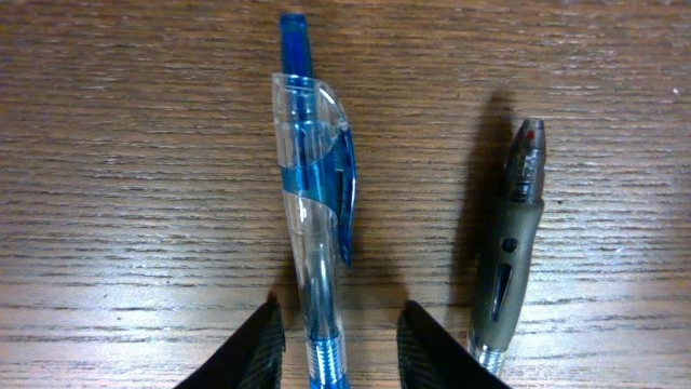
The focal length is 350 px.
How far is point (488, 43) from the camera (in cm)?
7.2
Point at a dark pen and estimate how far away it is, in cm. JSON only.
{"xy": [516, 206], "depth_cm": 7.6}
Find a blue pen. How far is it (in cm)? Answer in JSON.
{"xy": [310, 120], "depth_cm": 6.9}
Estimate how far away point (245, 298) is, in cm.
9.4
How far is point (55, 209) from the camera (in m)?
0.084
